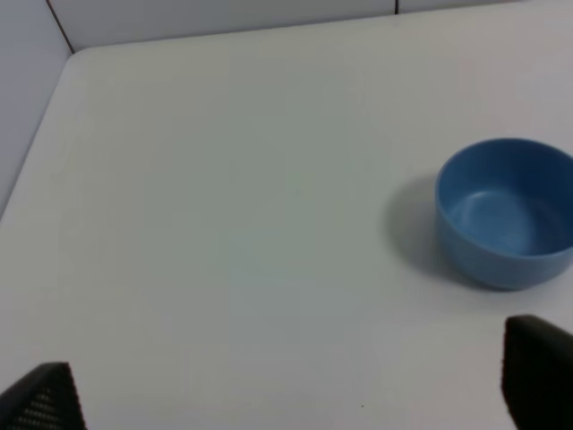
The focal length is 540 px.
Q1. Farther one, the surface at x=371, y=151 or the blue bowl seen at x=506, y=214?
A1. The surface at x=371, y=151, by depth.

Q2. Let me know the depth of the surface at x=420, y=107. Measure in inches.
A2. Maybe 22.0 inches.

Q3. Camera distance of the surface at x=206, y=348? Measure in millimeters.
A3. Around 404 millimeters.

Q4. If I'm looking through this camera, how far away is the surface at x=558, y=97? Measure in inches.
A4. Looks like 21.6 inches.

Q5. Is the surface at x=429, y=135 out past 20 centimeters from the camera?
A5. Yes.

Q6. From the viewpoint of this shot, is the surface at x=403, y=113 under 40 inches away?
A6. Yes.

